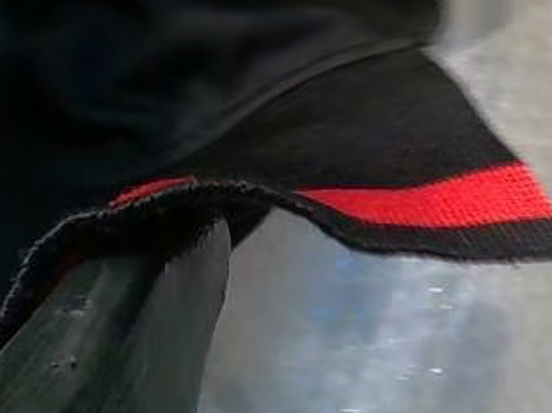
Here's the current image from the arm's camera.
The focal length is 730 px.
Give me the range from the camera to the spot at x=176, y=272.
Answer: around 3.1 inches
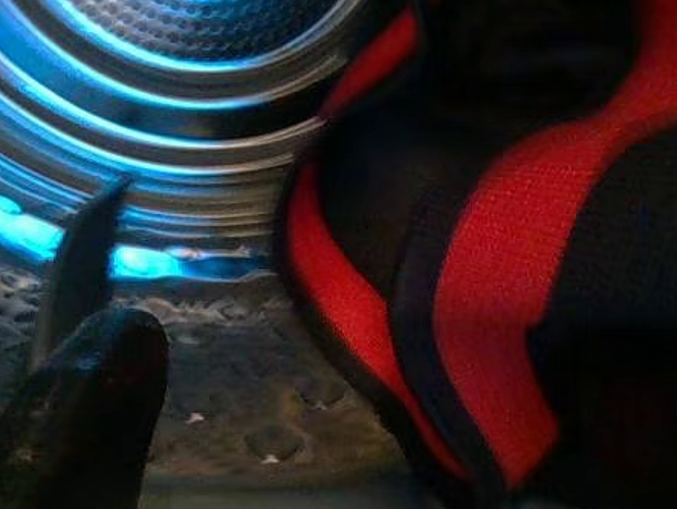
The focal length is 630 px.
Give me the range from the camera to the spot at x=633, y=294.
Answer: around 3.3 inches
